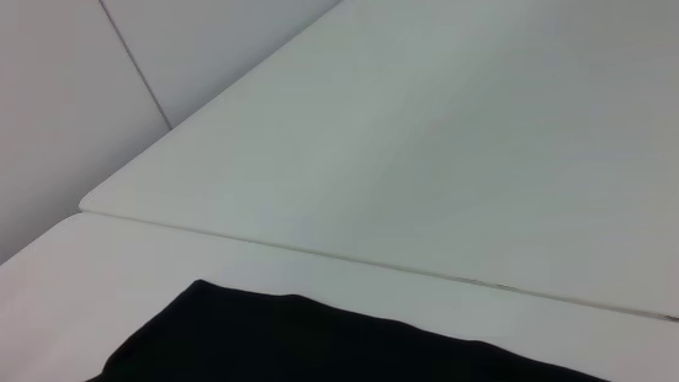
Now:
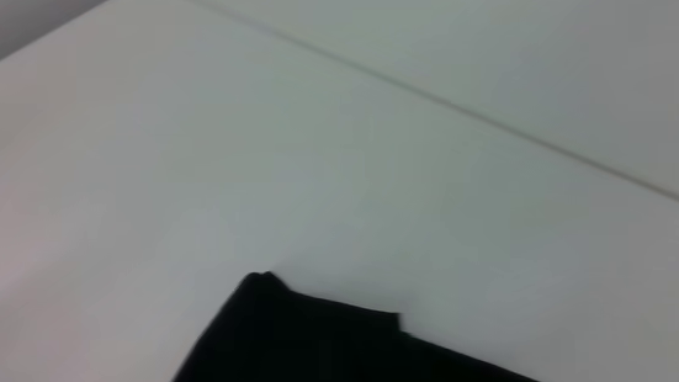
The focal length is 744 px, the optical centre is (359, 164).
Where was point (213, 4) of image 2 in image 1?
[129, 218]
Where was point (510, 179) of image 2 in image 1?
[343, 291]
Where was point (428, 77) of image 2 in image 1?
[288, 235]
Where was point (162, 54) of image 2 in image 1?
[89, 264]
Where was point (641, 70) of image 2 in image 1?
[430, 200]
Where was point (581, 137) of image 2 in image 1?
[390, 253]
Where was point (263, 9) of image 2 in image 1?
[167, 214]
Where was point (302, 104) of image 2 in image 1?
[197, 274]
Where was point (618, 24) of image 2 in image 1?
[416, 173]
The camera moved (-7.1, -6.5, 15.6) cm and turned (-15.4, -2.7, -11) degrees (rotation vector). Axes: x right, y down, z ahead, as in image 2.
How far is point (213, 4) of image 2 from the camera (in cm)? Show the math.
In image 1: (129, 218)
Lens distortion: small
With the camera's turn undone = (129, 218) rotated by (15.4, 2.7, 11) degrees = (175, -25)
Disparity in x = 175 - 213 = -38 px
Pixels from centre = 175 - 359 = -184 px
Depth = (focal length * move right - pixels from centre * move ahead) / disparity = (744 * (-7.1) - (-184) * 15.6) / (-38) = (-5282.4 - (-2870.4)) / (-38) = -2412 / (-38) = 63.5 cm
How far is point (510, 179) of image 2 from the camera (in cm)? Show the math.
In image 1: (343, 291)
Lens distortion: small
With the camera's turn undone = (343, 291) rotated by (15.4, 2.7, 11) degrees = (373, 89)
Disparity in x = 373 - 510 = -137 px
Pixels from centre = 373 - 359 = 14 px
Depth = (focal length * move right - pixels from centre * move ahead) / disparity = (744 * (-7.1) - 14 * 15.6) / (-137) = (-5282.4 - 218.4) / (-137) = -5500.8 / (-137) = 40.2 cm
